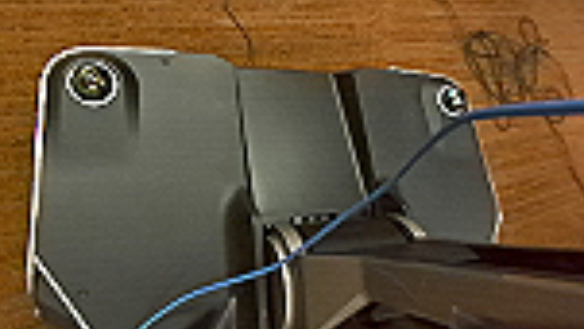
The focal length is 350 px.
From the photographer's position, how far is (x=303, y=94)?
1.810 feet

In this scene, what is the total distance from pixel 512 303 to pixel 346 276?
132 millimetres

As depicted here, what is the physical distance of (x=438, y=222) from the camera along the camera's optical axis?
54.2 cm

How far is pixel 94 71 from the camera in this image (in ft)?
1.30

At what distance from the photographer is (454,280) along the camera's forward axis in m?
0.19

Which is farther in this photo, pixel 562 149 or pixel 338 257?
pixel 562 149

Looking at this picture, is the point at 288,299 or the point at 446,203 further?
the point at 446,203

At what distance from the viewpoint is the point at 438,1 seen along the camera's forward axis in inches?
36.99

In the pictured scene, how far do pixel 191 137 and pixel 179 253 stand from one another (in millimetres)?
139

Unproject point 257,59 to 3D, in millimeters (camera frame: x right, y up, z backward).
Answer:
(-75, 225, -757)

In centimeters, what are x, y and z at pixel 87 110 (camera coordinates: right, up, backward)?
(-23.3, 6.2, -39.5)

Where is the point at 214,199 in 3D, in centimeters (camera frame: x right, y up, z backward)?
(-9.1, -4.1, -41.3)

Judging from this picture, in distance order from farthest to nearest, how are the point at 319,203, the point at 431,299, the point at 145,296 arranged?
1. the point at 319,203
2. the point at 145,296
3. the point at 431,299

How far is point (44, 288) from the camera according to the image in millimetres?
344

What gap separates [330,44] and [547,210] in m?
0.80

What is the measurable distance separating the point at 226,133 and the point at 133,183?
4.88 inches

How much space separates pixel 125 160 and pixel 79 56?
0.435ft

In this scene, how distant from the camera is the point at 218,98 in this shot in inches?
17.85

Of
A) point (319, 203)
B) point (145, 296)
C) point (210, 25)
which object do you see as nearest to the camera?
point (145, 296)

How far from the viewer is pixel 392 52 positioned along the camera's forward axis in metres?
0.91

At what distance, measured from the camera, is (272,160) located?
0.49 metres

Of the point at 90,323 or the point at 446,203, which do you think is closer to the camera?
the point at 90,323

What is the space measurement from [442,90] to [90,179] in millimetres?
539
